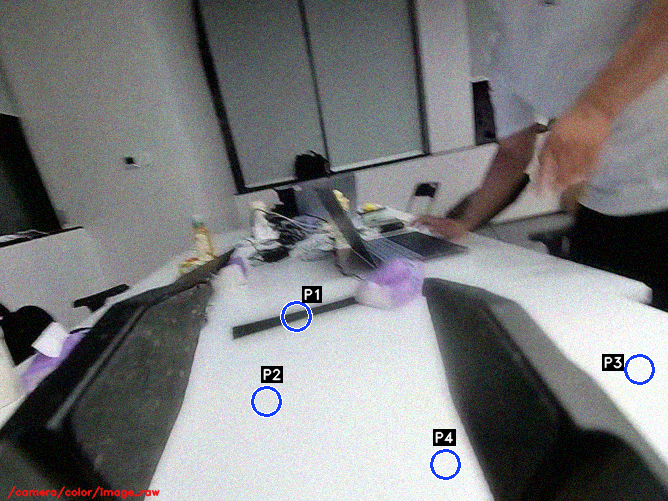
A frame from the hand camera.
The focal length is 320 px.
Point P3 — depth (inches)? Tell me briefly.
It's 13.2 in away.
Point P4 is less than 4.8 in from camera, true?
nope
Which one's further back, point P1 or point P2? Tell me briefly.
Point P1 is further away.
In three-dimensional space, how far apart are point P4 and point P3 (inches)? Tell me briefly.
Around 9.7 in.
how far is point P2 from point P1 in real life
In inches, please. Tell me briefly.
They're about 9.5 in apart.
